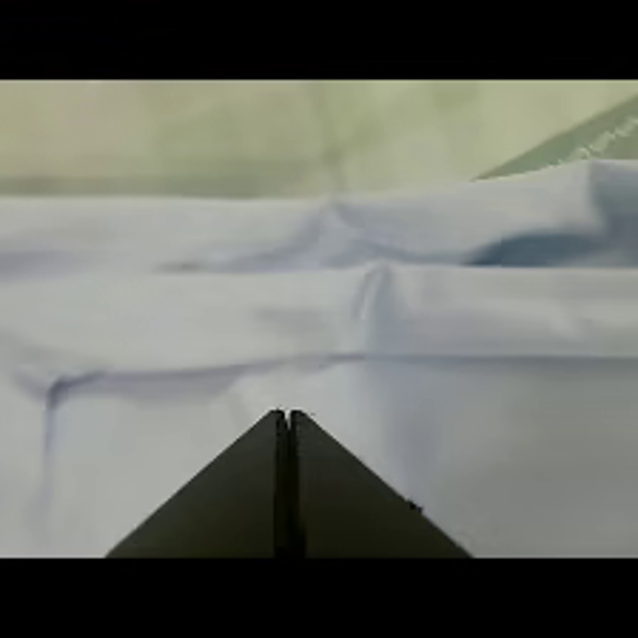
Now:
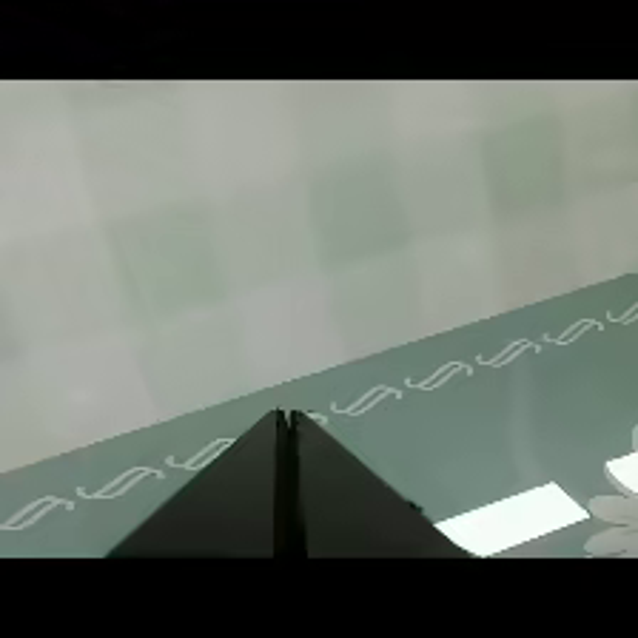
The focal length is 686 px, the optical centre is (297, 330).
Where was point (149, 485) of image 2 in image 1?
out of view
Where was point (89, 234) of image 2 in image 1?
out of view
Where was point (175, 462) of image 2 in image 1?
out of view
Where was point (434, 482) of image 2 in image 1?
out of view
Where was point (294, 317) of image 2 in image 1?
out of view
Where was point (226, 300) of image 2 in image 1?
out of view
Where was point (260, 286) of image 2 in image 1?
out of view
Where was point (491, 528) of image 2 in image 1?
out of view
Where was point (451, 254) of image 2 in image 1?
out of view
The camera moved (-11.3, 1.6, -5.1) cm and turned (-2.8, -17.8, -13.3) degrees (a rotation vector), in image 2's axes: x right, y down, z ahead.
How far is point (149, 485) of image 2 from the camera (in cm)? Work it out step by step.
Match in image 1: out of view, so can't triangulate
Depth by eye ≈ 26.9 cm
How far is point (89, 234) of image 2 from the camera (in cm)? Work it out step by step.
Match in image 1: out of view, so can't triangulate
Depth by eye ≈ 24.9 cm
